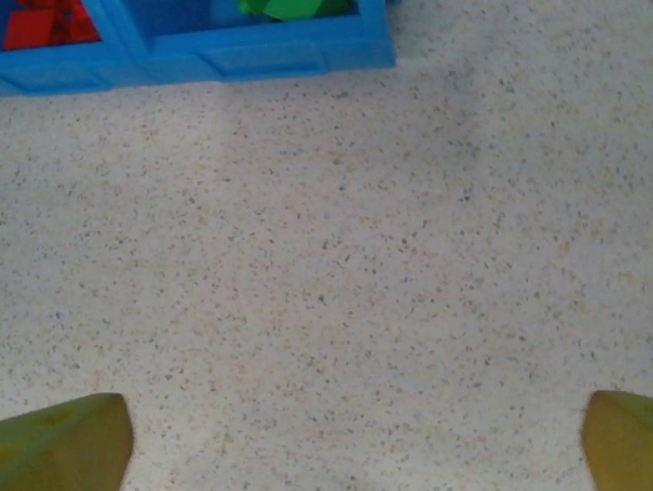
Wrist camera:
* **true distance point (299, 431) to point (297, 354):** 1.7 in.
* **depth at point (302, 256):** 11.8 in.
* **measured depth of point (211, 36):** 10.9 in.
